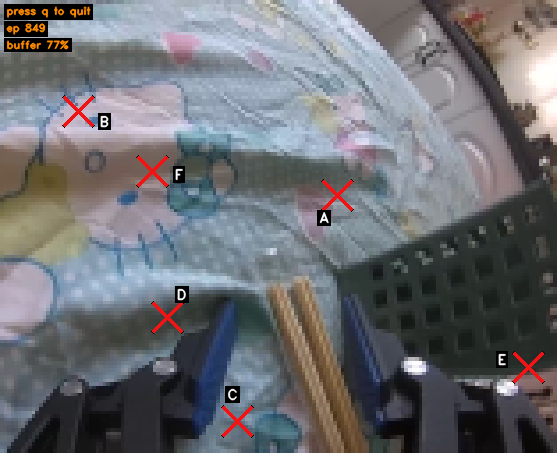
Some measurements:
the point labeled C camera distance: 10.4 cm.
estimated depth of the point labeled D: 10.1 cm.
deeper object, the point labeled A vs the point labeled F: The point labeled A.
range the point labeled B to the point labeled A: 15.2 cm.
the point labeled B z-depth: 9.7 cm.
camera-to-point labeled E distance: 8.4 cm.
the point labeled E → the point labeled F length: 16.5 cm.
